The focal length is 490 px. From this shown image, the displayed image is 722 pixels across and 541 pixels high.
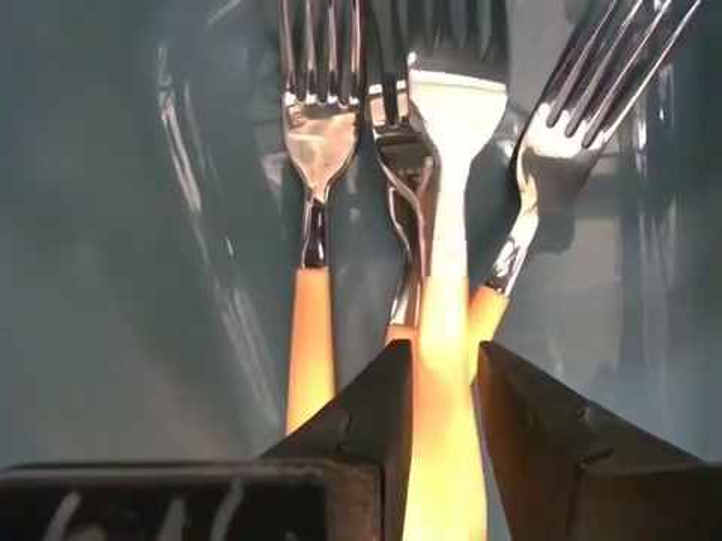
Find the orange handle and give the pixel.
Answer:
(441,414)

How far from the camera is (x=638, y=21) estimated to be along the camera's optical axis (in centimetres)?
12.7

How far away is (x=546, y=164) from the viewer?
13.9 cm

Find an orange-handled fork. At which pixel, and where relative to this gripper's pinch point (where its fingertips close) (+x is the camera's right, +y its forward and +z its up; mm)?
[441, 179], offset (0, 4, 41)

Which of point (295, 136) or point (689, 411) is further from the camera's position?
point (689, 411)

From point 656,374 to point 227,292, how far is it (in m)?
0.152

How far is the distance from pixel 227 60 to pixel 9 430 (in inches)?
6.66

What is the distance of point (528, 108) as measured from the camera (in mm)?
138

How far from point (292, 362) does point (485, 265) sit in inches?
2.84

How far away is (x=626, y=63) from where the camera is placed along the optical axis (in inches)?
5.16

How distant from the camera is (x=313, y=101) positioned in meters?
0.136

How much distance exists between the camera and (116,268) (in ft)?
0.566

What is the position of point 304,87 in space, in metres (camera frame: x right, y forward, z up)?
(-0.015, 0.136, 0.050)

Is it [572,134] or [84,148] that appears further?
[84,148]

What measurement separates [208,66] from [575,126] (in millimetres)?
108

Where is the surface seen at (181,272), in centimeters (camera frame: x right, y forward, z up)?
(-6.0, 16.9, -0.1)

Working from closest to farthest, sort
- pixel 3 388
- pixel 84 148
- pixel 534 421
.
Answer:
pixel 534 421 → pixel 84 148 → pixel 3 388

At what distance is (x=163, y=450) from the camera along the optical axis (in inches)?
7.64

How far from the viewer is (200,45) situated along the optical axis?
144mm
